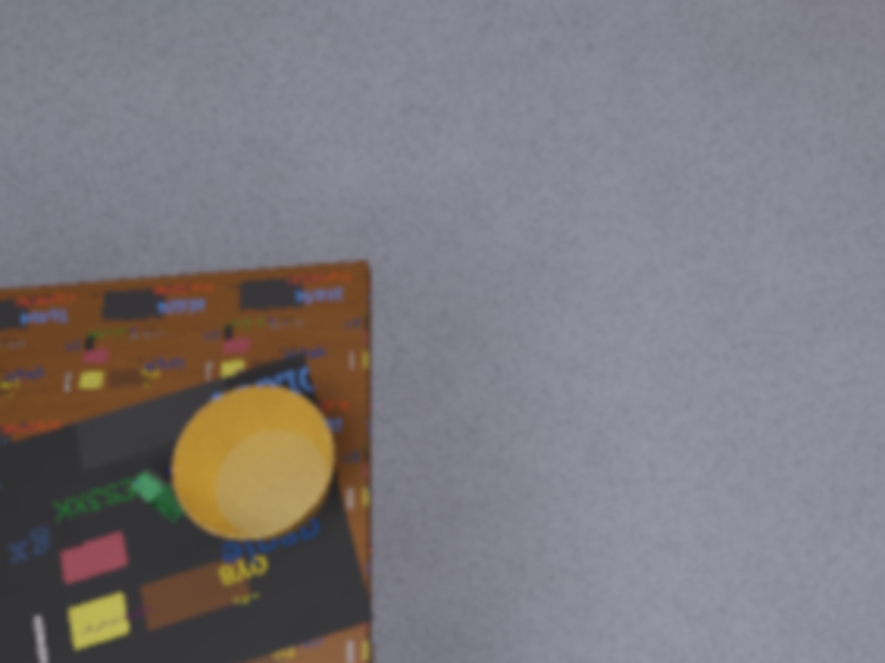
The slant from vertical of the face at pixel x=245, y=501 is 90 degrees.
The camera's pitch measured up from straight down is 28 degrees.
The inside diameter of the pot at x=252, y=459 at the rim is 15 centimeters.
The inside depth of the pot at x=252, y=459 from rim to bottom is 7 centimeters.
